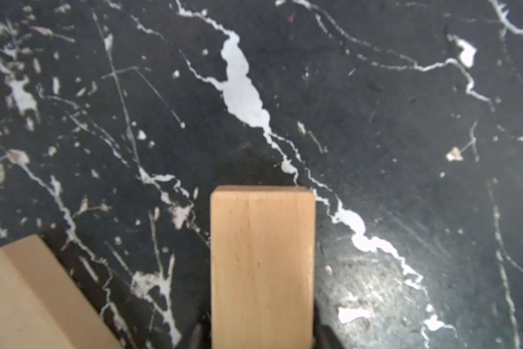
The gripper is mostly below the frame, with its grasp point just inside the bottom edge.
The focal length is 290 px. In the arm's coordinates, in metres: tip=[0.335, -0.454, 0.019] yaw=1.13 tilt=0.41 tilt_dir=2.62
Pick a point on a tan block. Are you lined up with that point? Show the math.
Tan block: at (262, 267)
Spot straight below the gripper: (264, 343)
Gap right in the picture ≈ -0.001 m
Gap up in the picture ≈ 0.028 m
Picture right, in the arm's axes = (cos(yaw), sin(yaw)) = (cos(1.13), sin(1.13)) = (0.427, 0.904)
Picture up, in the arm's axes = (-sin(yaw), cos(yaw)) = (-0.904, 0.427)
Move = gap right * picture right + gap up * picture up = -0.001 * (0.427, 0.904) + 0.028 * (-0.904, 0.427) = (-0.026, 0.011) m
Target = tip + move = (0.335, -0.454) + (-0.026, 0.011) = (0.309, -0.443) m
Distance to move = sqrt((-0.026)^2 + 0.011^2) = 0.028 m
Lined up (within 0.02 m)? 0.028 >= 0.02, so no
